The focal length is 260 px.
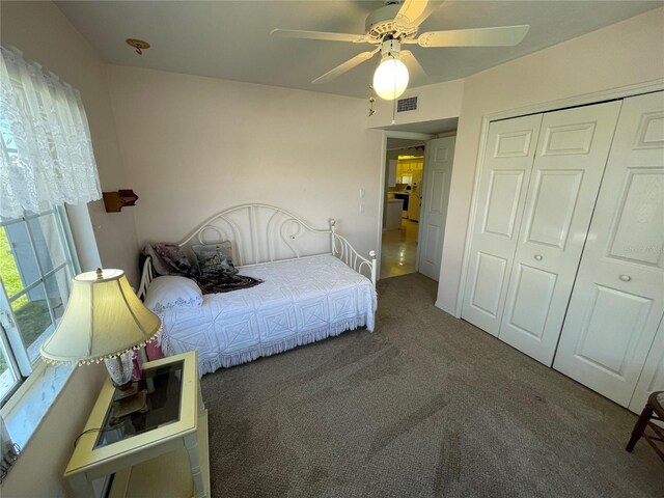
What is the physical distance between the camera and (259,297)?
7.06 ft

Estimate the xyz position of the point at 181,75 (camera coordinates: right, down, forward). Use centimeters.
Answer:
(-135, -156, 236)

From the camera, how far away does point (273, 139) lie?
2.81 m

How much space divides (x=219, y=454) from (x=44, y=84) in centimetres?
195

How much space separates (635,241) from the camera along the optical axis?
1.62 meters

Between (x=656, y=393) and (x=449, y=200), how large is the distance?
192 centimetres

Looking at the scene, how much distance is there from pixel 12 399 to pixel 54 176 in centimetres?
84

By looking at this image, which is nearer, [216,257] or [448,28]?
[448,28]

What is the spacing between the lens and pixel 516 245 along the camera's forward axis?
2.24 metres

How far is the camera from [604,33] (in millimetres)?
1594

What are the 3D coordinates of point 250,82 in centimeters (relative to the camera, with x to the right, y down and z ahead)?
(-80, -163, 258)

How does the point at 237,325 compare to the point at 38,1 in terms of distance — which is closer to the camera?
the point at 38,1

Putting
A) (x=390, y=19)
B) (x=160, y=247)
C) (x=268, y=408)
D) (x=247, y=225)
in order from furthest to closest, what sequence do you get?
(x=247, y=225) → (x=160, y=247) → (x=268, y=408) → (x=390, y=19)

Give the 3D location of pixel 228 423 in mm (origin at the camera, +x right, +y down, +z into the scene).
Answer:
(-650, 1101, 1661)

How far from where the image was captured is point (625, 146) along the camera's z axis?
5.27 ft

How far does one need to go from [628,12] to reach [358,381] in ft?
9.03

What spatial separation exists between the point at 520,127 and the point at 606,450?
219cm

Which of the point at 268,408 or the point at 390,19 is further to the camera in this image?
the point at 268,408

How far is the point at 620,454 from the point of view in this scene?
147 cm

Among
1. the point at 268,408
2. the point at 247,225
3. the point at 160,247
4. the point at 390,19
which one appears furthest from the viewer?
the point at 247,225

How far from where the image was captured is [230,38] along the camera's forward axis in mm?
1747

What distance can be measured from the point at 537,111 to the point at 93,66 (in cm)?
323

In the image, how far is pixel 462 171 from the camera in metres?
2.58
